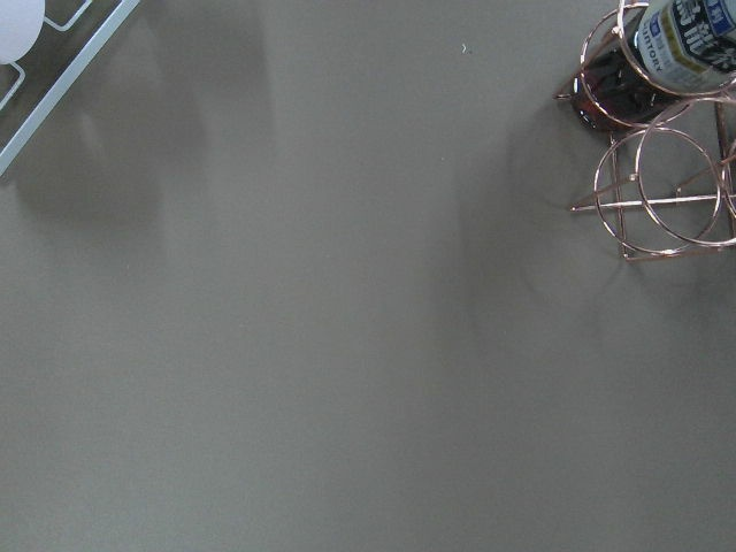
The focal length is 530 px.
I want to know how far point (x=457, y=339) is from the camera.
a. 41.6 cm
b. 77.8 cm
a.
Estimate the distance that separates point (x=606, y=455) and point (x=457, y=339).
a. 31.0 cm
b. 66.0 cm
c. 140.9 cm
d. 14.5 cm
d.
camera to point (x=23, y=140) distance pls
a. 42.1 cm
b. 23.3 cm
a.
